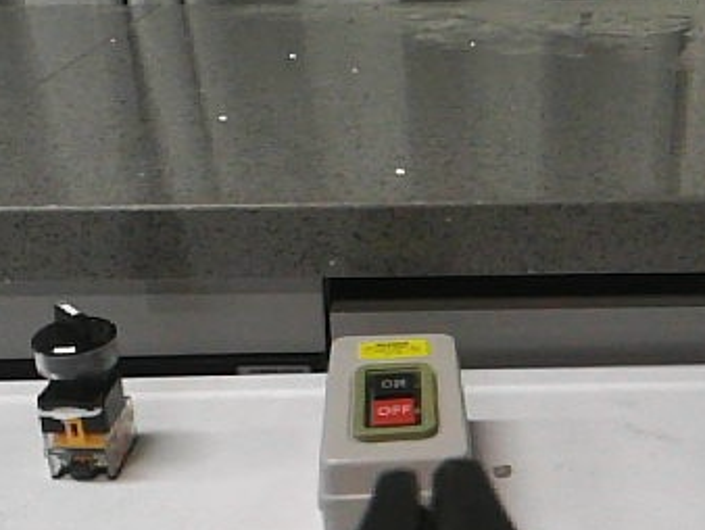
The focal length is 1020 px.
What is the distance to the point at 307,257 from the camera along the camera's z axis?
0.51 m

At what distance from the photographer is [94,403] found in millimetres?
447

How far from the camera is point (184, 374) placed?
1.827 feet

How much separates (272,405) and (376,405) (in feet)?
0.38

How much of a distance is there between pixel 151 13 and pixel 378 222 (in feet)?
1.94

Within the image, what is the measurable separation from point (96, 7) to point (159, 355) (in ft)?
1.96

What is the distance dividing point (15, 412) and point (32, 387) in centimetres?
2.4

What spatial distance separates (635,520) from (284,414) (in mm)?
177

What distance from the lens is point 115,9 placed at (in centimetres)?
103.4

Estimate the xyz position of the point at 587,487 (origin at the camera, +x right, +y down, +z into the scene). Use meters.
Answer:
(0.102, 0.096, 0.441)

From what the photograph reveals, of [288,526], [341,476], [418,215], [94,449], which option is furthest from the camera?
[418,215]

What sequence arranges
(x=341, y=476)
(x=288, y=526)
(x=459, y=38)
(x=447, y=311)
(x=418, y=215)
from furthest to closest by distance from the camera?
(x=459, y=38), (x=447, y=311), (x=418, y=215), (x=288, y=526), (x=341, y=476)

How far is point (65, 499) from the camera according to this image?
45.0 cm

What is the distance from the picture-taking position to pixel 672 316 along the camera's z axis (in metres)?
0.53

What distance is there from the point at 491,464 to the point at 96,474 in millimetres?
174

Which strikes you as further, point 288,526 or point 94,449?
point 94,449

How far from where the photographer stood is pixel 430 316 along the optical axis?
537 mm

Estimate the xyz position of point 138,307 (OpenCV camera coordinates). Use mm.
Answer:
(-110, 22, 542)

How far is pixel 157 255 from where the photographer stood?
1.680 feet

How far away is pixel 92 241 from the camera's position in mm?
510

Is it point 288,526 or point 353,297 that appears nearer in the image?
point 288,526

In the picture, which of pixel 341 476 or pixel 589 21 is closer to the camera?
pixel 341 476

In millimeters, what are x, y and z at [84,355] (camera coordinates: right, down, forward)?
(-111, 38, 439)
